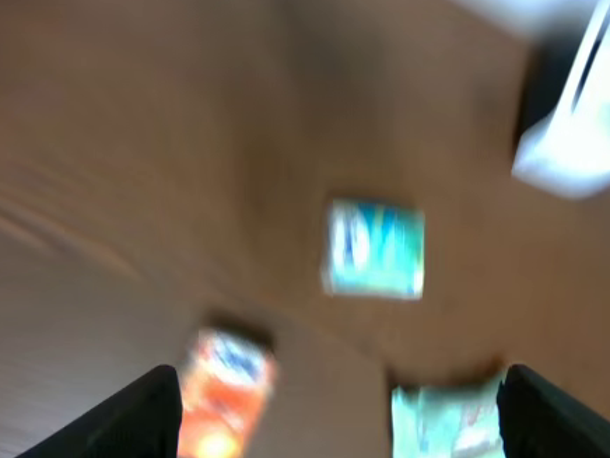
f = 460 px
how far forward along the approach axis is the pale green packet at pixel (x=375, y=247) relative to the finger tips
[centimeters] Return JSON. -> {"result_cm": 22}
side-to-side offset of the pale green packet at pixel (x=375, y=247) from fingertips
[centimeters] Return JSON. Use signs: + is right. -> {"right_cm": 3}
